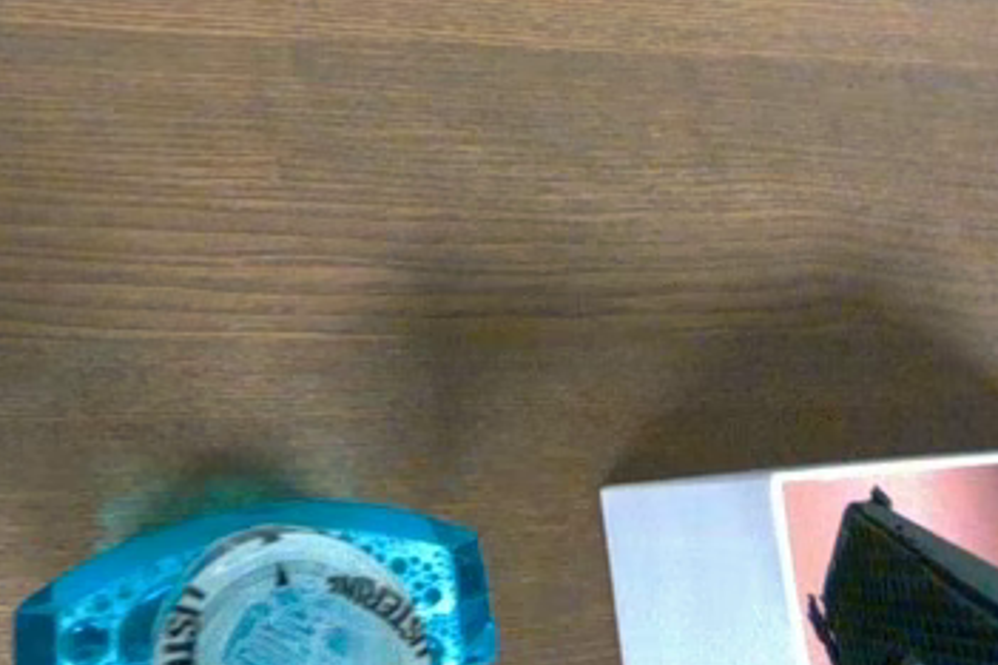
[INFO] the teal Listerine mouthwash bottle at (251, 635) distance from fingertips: 1.9 centimetres.
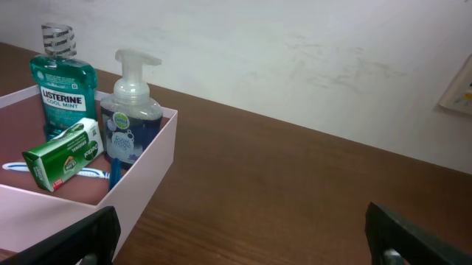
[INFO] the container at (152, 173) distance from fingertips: 22.0 centimetres.
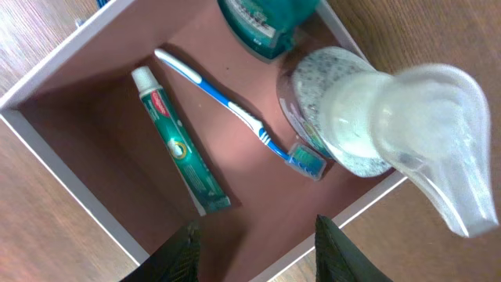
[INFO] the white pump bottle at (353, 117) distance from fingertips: 6.8 centimetres.
